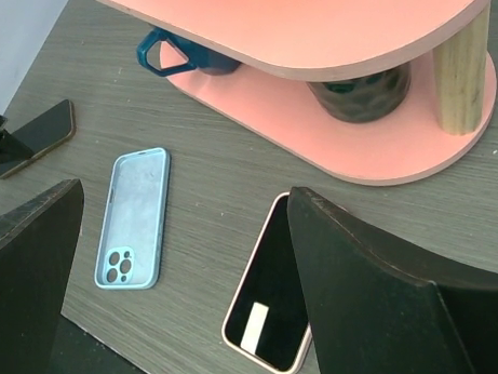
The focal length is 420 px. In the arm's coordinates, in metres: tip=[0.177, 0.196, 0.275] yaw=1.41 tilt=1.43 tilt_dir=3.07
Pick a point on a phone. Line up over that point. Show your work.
Phone: at (128, 265)
Where the gripper would land: (351, 311)
Offset right in the image: about -0.230 m
Offset up in the image: about 0.066 m
Image right, in the arm's axes = (cos(yaw), sin(yaw)) = (cos(1.41), sin(1.41)) = (0.160, 0.987)
Image up, in the arm's axes = (-sin(yaw), cos(yaw)) = (-0.987, 0.160)
Move = offset right * image right + offset up * image up = -0.230 * (0.160, 0.987) + 0.066 * (-0.987, 0.160) = (-0.102, -0.216) m
Goal = tip + move = (0.177, 0.196) + (-0.102, -0.216) = (0.075, -0.020) m
Distance to move = sqrt((-0.102)^2 + (-0.216)^2) = 0.239 m
Lined up already (within 0.02 m)? 0.239 >= 0.02, so no
